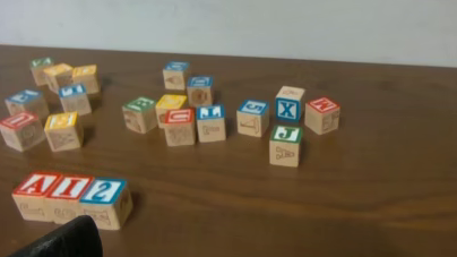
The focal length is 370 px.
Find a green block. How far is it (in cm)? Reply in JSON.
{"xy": [286, 134], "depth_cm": 37.8}
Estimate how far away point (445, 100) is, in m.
0.51
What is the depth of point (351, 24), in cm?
58.8
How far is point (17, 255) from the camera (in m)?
0.07
